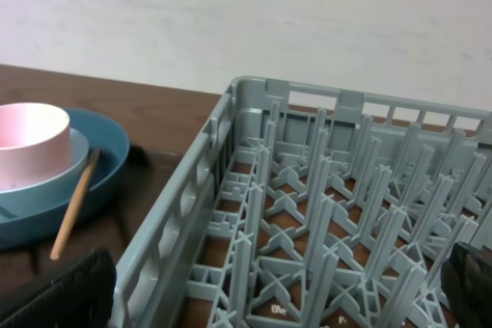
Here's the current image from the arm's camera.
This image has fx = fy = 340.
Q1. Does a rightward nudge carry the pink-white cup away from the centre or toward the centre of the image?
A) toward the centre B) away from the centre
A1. A

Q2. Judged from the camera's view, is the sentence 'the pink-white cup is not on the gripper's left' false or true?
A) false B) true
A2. A

